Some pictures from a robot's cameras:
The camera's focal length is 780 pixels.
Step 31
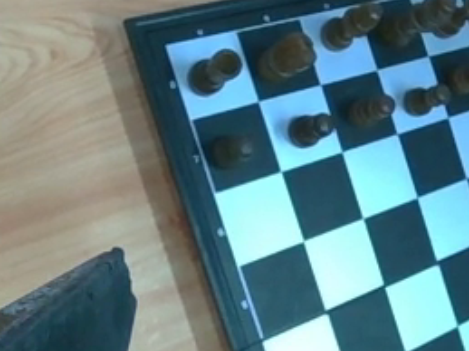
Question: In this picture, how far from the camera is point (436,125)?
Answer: 41.7 centimeters from the camera.

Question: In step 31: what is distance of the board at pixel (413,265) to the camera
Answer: The board at pixel (413,265) sits about 40.2 centimeters away.

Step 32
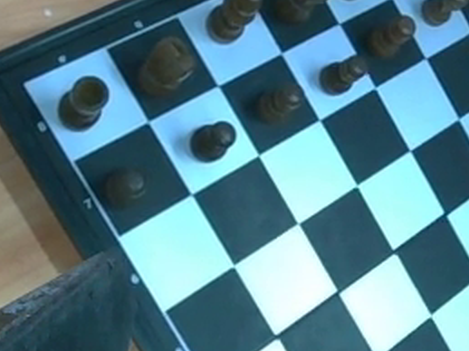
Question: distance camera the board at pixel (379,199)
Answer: The board at pixel (379,199) sits about 36.9 centimeters away.

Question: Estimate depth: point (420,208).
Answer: Depth: 37.6 centimeters.

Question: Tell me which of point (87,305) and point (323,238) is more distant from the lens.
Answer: Looks like point (323,238).

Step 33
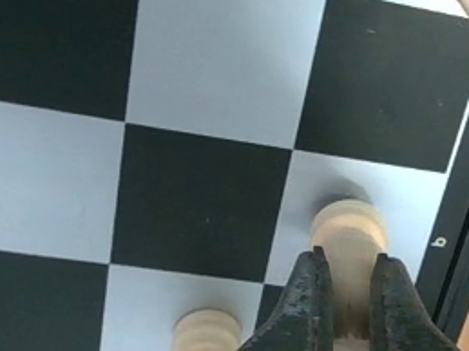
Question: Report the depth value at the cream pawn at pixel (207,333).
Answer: 18.4 centimeters or so.

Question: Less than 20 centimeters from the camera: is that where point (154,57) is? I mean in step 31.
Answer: No

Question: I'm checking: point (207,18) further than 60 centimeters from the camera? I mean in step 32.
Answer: No

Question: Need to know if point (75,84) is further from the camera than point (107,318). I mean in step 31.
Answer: Yes

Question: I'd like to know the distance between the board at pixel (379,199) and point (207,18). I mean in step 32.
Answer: About 11.5 centimeters apart.

